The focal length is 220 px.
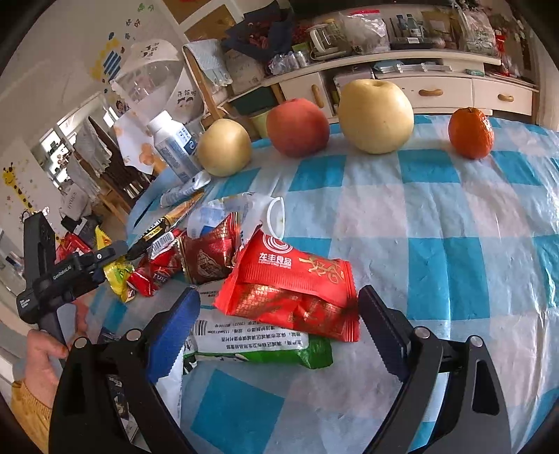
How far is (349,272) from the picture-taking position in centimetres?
12.1

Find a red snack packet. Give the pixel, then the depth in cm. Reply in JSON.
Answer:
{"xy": [297, 290], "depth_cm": 10.3}

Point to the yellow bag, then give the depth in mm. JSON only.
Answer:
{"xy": [117, 276], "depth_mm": 186}

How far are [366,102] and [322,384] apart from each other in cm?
21.6

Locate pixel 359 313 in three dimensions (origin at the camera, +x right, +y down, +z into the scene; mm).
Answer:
(42, 43, 103)

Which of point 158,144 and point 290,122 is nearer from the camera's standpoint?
point 290,122

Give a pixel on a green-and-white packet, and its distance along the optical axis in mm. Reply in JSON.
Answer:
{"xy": [259, 348], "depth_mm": 103}

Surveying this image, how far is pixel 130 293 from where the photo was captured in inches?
7.76

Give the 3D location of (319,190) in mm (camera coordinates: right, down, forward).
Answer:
(35, -38, 196)

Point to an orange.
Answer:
[472,133]

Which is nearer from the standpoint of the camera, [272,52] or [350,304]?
[350,304]

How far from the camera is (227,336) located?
0.108m

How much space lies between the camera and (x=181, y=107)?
1.020 meters

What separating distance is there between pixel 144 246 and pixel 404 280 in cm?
24.8

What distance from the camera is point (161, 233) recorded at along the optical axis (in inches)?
8.86

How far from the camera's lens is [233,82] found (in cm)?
118.0

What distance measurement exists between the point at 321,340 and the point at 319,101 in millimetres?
1232

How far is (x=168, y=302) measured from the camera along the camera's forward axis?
18.1 centimetres

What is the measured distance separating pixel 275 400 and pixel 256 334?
0.044 m

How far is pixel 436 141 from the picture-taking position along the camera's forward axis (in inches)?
6.80

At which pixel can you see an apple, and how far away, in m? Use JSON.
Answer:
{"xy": [297, 126], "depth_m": 0.216}

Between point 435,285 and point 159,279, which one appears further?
point 159,279
